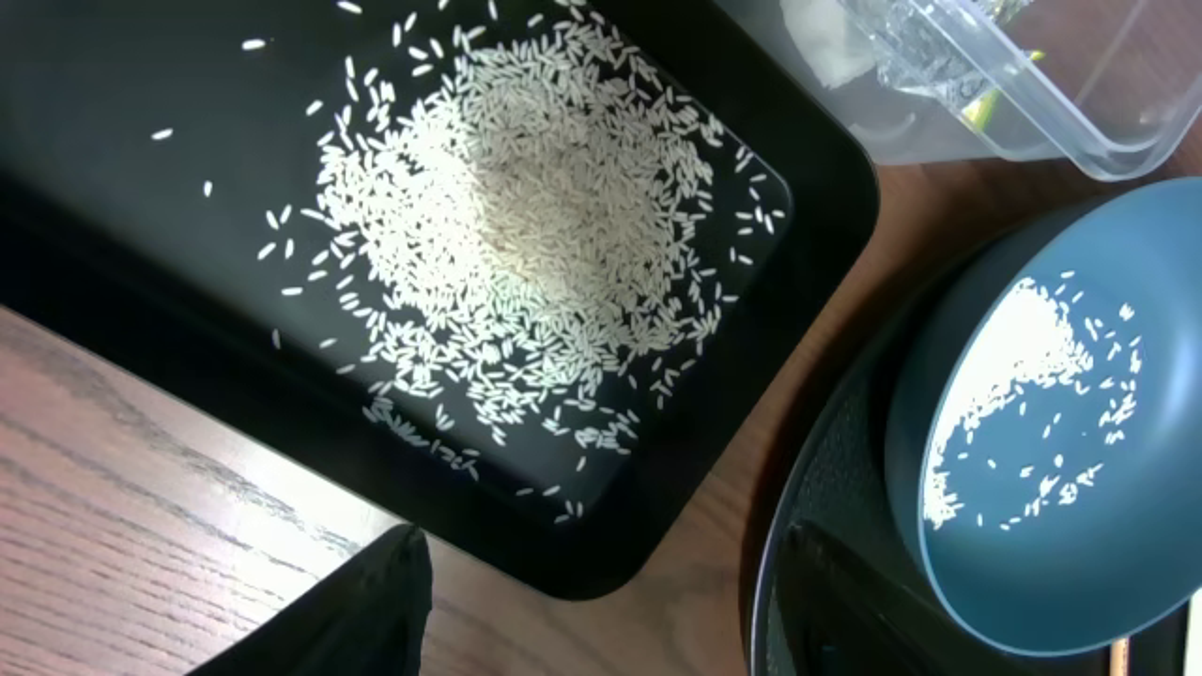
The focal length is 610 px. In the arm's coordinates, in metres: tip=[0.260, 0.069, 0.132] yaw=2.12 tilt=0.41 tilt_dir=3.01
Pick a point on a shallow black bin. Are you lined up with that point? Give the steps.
Shallow black bin: pixel (115, 190)
Where the gripper would land: (504, 374)
Offset right in the picture ≈ -0.124 m
Offset up in the picture ≈ 0.066 m
Picture right, in the arm's axes = (cos(yaw), sin(yaw)) = (cos(2.12), sin(2.12)) = (-0.522, 0.853)
Picture up, in the arm's axes = (-sin(yaw), cos(yaw)) = (-0.853, -0.522)
Move = offset right * picture right + offset up * picture up = -0.124 * (-0.522, 0.853) + 0.066 * (-0.853, -0.522) = (0.008, -0.140) m
Target = tip + move = (0.260, 0.069) + (0.008, -0.140) = (0.268, -0.071) m
Length of the move = sqrt(0.008^2 + (-0.140)^2) = 0.140 m
Lined up (within 0.02 m)? 0.140 >= 0.02, so no
